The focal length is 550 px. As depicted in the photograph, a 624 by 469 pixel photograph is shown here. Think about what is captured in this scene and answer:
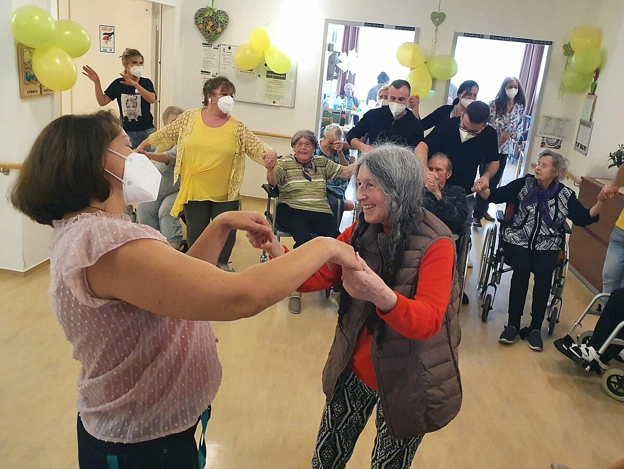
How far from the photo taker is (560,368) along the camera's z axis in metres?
3.41

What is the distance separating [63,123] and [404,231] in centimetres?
97

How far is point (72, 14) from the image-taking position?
18.1ft

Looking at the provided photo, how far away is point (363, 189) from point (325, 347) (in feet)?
6.19

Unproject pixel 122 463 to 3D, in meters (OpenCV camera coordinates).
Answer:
(-0.43, 0.52, 1.25)

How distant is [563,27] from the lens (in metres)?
5.61

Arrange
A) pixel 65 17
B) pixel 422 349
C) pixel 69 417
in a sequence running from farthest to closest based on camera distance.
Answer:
1. pixel 65 17
2. pixel 69 417
3. pixel 422 349

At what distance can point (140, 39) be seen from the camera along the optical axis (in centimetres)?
587

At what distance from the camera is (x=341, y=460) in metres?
1.93

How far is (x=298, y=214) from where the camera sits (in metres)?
4.05

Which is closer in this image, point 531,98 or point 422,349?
point 422,349

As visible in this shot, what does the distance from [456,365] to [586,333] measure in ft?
7.48

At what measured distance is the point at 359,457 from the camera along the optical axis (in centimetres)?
246

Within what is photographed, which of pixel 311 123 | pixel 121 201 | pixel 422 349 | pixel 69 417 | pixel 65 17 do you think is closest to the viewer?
pixel 121 201

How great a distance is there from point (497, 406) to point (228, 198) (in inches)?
87.3

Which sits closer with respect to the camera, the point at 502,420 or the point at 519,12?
the point at 502,420

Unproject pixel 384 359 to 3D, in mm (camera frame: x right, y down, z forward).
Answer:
(213, 371, 1629)

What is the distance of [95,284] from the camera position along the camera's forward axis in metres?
1.02

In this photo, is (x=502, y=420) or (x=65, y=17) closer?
(x=502, y=420)

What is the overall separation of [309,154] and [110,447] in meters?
3.03

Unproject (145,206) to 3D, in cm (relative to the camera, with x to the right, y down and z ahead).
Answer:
(-130, -22, 429)

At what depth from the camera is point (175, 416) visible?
1268 millimetres

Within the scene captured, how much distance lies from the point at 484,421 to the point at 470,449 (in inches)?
10.6
